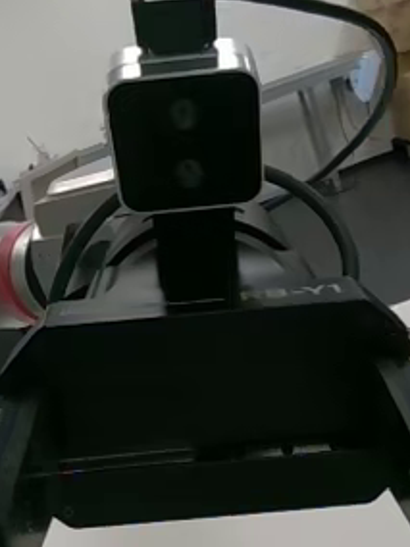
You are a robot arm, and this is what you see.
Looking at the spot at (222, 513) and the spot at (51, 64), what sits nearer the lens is the spot at (222, 513).
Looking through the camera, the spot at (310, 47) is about 500.3 centimeters away.
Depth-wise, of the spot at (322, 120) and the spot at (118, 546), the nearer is the spot at (118, 546).
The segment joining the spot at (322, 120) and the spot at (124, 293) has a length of 504.2 centimeters.
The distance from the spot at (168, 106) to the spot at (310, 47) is 506.2 centimeters.
